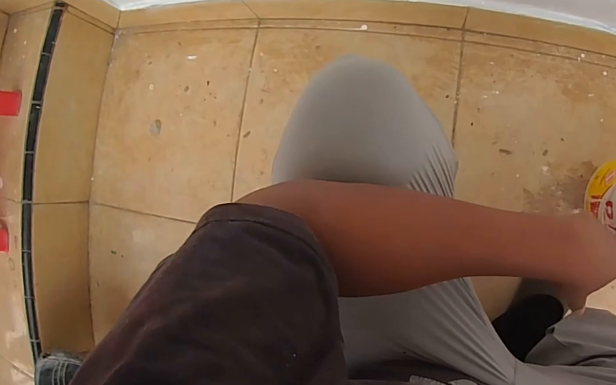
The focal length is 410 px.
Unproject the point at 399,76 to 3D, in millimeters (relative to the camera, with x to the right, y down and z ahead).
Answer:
(77, -100, 334)

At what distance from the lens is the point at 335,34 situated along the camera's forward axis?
73.7 centimetres

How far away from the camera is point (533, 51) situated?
636 millimetres

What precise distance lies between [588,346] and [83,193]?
104.9 centimetres

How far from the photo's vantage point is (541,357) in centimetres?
46.3

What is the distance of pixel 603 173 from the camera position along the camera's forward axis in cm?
55.4

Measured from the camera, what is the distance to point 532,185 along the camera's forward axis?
638 millimetres

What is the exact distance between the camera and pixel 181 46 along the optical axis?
0.825 meters

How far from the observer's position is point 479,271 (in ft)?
0.918

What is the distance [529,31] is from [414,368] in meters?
0.637

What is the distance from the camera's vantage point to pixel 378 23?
71.3cm

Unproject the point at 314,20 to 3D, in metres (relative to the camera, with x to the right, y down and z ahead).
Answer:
(0.001, -0.333, 0.746)

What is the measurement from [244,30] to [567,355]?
2.658ft

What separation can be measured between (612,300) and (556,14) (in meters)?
0.546

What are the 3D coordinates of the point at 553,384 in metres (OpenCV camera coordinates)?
(0.246, 0.209, 0.335)

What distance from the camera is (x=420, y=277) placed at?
0.921 feet
